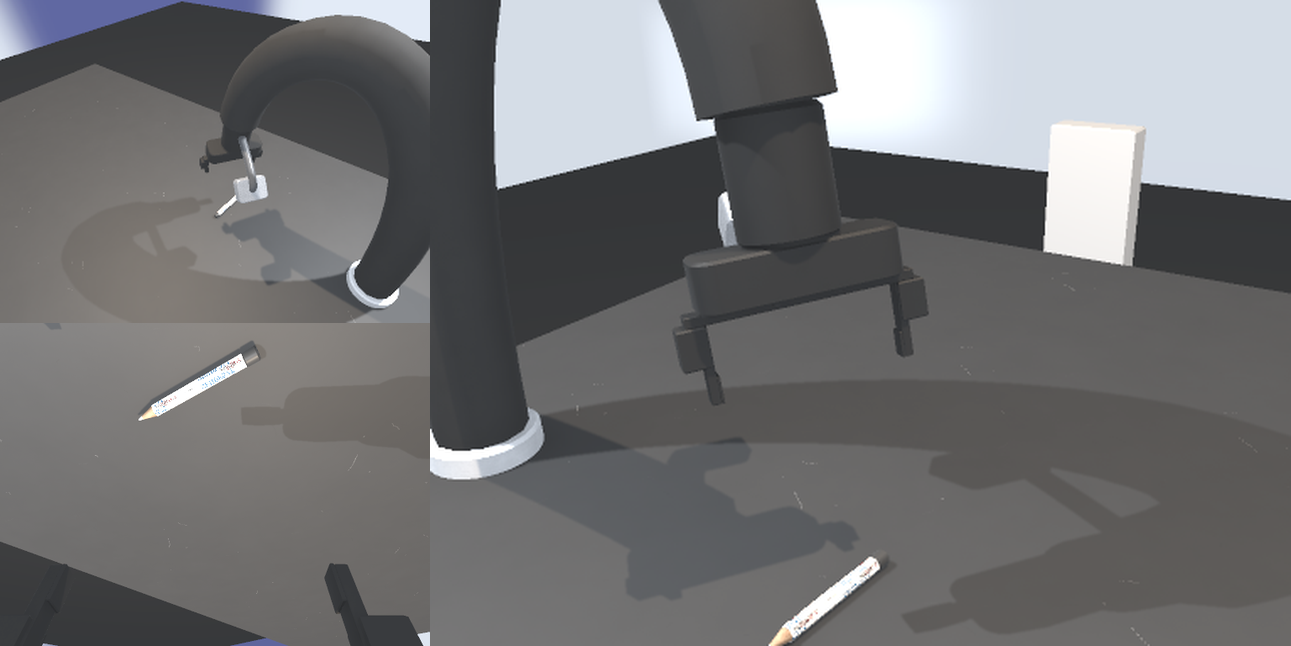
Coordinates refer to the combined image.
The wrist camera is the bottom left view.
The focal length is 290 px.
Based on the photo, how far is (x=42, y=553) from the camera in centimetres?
40.3

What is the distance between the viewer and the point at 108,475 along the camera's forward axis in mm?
292

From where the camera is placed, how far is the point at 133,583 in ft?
1.647

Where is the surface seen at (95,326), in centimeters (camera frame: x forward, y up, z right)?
(18.6, 10.2, -7.7)

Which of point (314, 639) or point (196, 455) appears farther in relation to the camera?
point (314, 639)

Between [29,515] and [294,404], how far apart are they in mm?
316

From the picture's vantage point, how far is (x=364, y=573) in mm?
519

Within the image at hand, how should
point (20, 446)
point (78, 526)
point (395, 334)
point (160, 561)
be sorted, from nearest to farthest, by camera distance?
point (395, 334) → point (20, 446) → point (78, 526) → point (160, 561)

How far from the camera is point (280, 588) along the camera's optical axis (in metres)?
0.554

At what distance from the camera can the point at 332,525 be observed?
0.388 metres

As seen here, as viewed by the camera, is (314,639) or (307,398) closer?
(307,398)

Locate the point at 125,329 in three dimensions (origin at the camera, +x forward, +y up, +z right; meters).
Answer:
(0.188, 0.101, -0.059)

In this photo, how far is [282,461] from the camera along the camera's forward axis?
0.949ft

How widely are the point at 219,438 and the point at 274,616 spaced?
1.910ft

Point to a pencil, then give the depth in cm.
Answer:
(204, 382), 20.8 cm

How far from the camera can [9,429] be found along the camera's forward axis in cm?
24.3

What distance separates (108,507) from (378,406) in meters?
0.290

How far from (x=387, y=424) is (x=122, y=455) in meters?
0.246
